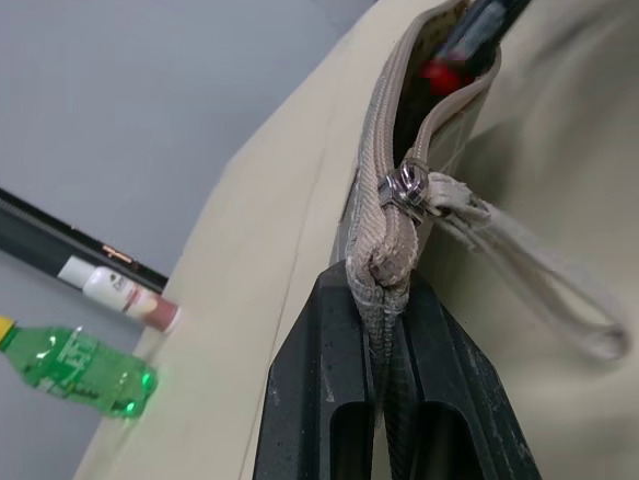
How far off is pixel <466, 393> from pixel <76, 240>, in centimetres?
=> 90.0 cm or so.
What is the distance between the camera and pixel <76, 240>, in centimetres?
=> The camera is 82.0 cm from pixel <76, 240>.
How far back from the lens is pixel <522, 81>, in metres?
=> It's about 0.218 m away.
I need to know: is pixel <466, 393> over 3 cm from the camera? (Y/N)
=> Y
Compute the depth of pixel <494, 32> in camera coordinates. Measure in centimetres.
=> It's roughly 15.0 cm from the lens.
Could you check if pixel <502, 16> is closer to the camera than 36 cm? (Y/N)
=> Y
